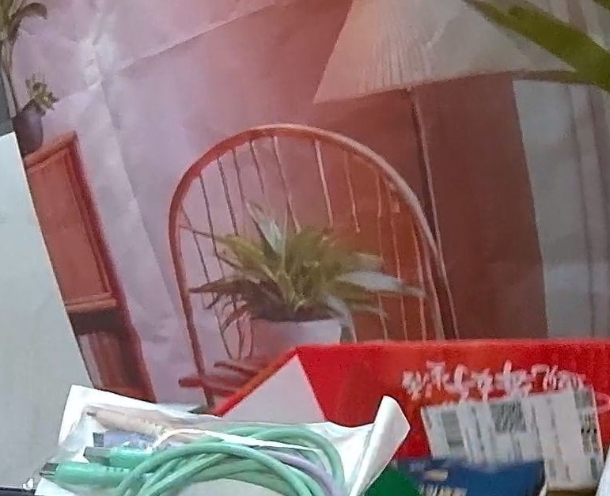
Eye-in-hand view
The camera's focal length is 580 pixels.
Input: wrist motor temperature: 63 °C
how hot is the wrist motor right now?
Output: the wrist motor is at 63 °c.
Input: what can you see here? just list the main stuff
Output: coiled cables, white wrapper, red box, printed backdrop of a room
Input: What's the depth to the point at 91,97 (meters)?
Output: 0.881 m
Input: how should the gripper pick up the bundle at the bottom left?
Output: gently, without yanking or snagging it
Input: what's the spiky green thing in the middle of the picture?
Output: it's a leafy potted plant shown in the printed scene.
Input: please estimate depth for the red box @ 504,364
Report lengths in meters.
Output: 0.383 m
Input: Find the depth of the point at 317,14. Report lengths in meters.
Output: 0.649 m
